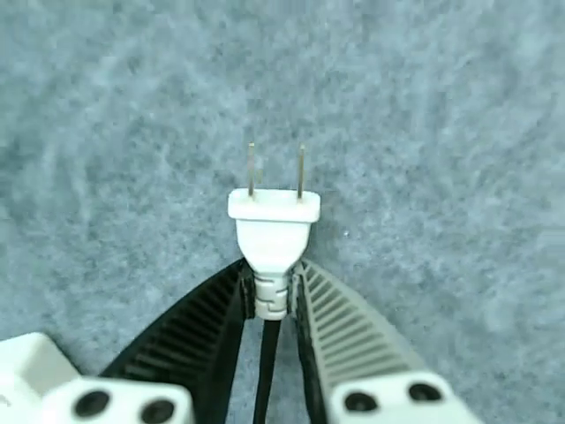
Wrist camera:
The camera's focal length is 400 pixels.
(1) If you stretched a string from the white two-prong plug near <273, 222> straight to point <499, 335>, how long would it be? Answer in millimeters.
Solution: 89 mm
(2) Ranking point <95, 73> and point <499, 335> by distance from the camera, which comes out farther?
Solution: Point <499, 335>
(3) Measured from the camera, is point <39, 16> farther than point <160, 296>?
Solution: No
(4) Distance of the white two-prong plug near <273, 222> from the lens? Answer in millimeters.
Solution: 110 mm
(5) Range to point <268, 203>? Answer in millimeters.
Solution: 108 mm
